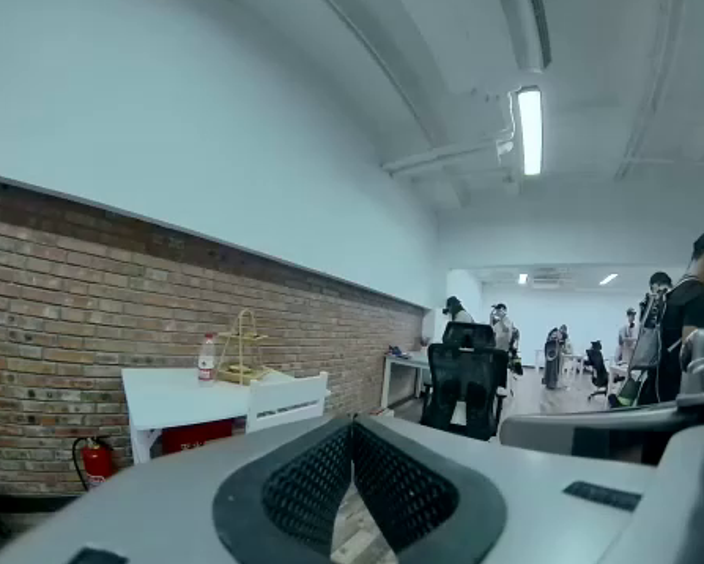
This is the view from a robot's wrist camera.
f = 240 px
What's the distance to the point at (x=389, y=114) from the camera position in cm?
214

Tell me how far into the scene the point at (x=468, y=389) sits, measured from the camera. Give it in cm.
140

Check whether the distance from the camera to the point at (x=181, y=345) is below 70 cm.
No

